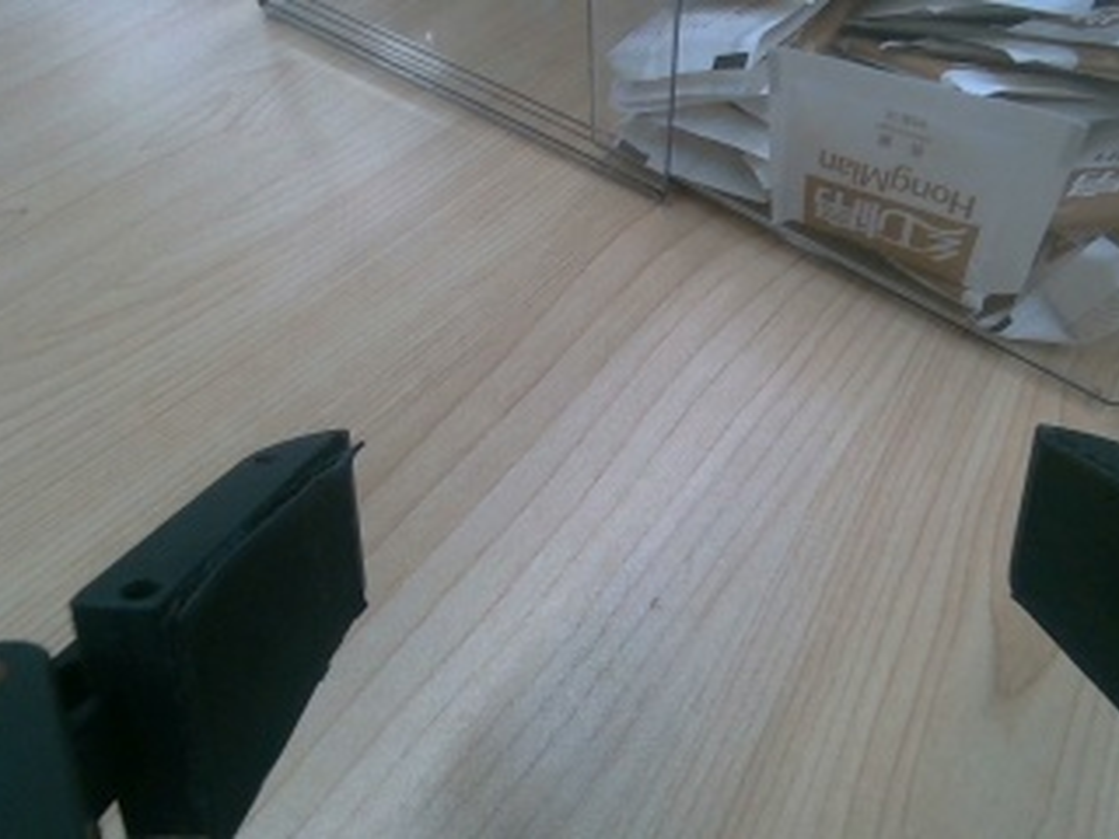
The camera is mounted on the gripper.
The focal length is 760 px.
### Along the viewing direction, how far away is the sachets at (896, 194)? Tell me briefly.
The distance from the camera to the sachets at (896, 194) is 17.7 cm.

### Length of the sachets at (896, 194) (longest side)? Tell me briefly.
The estimate for the length of the sachets at (896, 194) is 6.5 cm.

